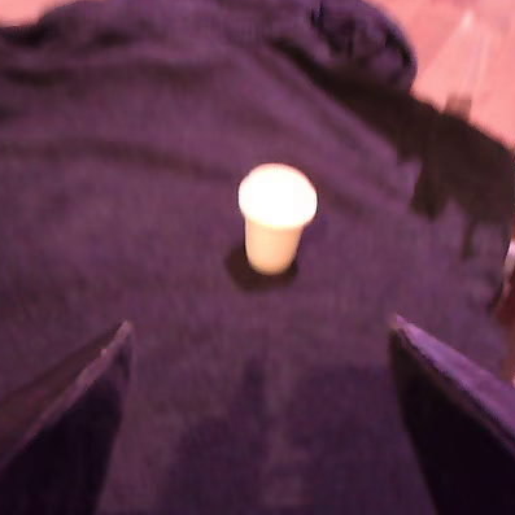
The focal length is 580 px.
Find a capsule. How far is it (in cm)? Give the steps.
Location: (276, 218)
Edge pixels: (244, 219), (311, 219)
Size in the image = 311 − 244 = 67 px
Real size ≈ 3.1 cm
Depth = focal length × real size / size in the image = 580 × 3.1 / 67 = 26.8 cm
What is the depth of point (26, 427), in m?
0.084
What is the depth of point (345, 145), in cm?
36.4
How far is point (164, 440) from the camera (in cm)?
21.7
